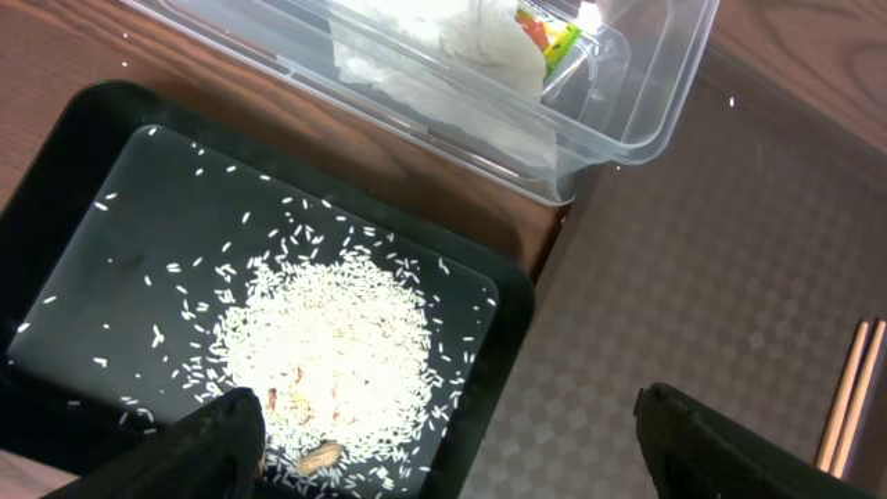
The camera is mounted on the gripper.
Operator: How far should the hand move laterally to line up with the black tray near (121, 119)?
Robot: 187 millimetres left.
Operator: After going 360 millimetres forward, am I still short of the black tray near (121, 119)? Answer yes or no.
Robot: No.
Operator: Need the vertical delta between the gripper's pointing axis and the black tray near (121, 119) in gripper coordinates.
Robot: 27 millimetres up.
